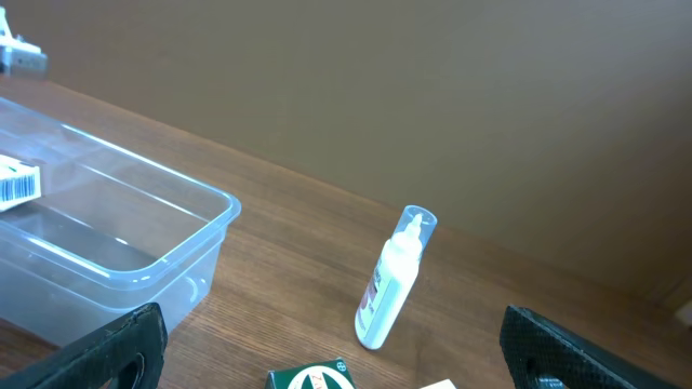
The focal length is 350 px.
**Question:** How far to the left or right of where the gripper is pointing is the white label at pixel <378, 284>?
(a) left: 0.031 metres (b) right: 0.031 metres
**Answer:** (b)

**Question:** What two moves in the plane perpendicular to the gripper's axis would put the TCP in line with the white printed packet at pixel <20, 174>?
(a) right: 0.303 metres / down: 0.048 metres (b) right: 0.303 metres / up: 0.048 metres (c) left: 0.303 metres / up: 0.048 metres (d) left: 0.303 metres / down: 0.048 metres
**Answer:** (d)

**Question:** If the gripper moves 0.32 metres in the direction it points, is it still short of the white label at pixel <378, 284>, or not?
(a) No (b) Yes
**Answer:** (a)

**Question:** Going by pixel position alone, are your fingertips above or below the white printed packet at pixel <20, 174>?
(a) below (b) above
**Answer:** (a)

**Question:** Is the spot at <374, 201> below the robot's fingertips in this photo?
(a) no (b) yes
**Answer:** (a)

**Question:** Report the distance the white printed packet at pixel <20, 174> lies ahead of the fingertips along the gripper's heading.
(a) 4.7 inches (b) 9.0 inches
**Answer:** (b)

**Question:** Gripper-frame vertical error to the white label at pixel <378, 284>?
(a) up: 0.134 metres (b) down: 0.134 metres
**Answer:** (b)

